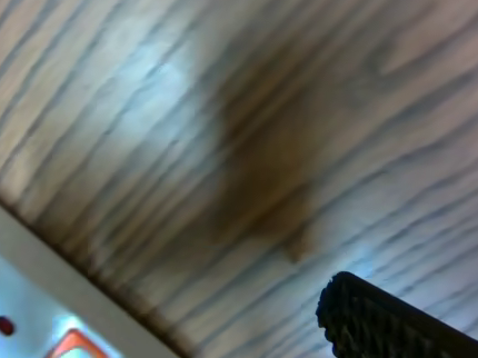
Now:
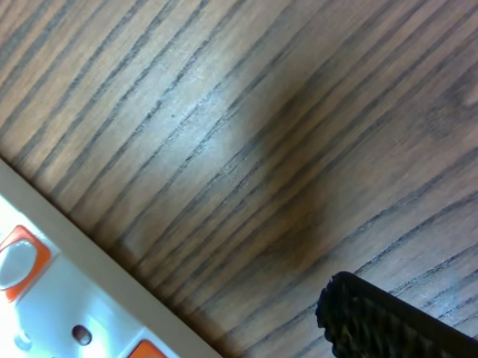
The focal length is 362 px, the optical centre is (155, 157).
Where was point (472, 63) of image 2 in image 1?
[389, 30]
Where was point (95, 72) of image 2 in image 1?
[1, 40]
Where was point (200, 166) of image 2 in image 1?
[118, 141]
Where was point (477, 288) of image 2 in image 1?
[388, 256]
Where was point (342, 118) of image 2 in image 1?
[262, 88]
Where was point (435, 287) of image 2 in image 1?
[350, 257]
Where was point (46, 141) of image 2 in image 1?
out of view
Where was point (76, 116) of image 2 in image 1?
out of view
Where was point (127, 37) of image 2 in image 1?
out of view
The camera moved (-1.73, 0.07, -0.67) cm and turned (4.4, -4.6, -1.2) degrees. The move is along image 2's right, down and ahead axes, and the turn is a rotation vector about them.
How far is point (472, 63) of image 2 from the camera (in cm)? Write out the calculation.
Same point in image 1: (389, 30)
Lens distortion: small
Without the rotation = (389, 30) rotated by (-4.4, 4.6, 1.2) degrees = (429, 60)
Parallax in x = 429 - 472 = -43 px
Pixels from centre = 429 - 155 = 274 px
Depth = (focal length * move right - pixels from centre * move ahead) / parallax = (362 * (-1.73) - 274 * (-0.67)) / (-43) = (-626.26 - (-183.58)) / (-43) = -442.68 / (-43) = 10.3 cm
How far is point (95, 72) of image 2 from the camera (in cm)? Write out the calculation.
Same point in image 1: (1, 40)
Lens distortion: small
Without the rotation = (1, 40) rotated by (-4.4, 4.6, 1.2) degrees = (39, 70)
Parallax in x = 39 - 95 = -56 px
Pixels from centre = 39 - 155 = -116 px
Depth = (focal length * move right - pixels from centre * move ahead) / parallax = (362 * (-1.73) - (-116) * (-0.67)) / (-56) = (-626.26 - 77.72) / (-56) = -703.98 / (-56) = 12.6 cm
